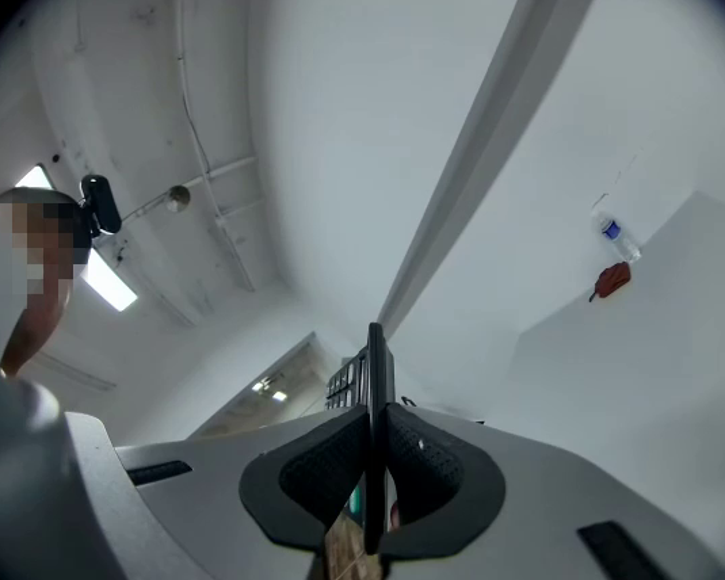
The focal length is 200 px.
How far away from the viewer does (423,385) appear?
1.816 m

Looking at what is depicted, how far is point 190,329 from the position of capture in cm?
192.3

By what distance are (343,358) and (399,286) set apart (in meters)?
1.115

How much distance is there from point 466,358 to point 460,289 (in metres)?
0.534

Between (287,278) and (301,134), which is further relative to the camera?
(287,278)

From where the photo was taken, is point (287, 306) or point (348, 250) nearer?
point (348, 250)

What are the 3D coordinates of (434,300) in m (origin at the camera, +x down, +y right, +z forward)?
(0.054, 0.395, 1.085)

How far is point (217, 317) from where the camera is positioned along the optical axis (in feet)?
6.791

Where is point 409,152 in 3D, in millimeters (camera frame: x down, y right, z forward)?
(-446, 148, 588)

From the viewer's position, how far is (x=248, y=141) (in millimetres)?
1214

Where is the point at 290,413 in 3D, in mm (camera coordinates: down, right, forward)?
(3327, -1978, 4832)

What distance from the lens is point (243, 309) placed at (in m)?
2.185

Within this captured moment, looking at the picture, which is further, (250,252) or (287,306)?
(287,306)

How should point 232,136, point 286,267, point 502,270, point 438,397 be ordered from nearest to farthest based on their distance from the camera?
point 502,270 → point 232,136 → point 438,397 → point 286,267

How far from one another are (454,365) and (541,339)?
0.748 metres

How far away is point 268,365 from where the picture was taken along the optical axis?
74.66 inches

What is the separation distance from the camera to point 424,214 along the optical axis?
69.4 centimetres

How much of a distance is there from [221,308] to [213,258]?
0.633 m

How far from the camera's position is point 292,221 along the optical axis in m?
1.466

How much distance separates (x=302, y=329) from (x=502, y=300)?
1922mm

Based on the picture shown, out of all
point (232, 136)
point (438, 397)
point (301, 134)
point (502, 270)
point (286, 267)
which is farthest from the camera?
point (286, 267)

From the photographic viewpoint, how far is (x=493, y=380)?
107.9 centimetres

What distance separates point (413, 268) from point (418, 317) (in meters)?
0.382
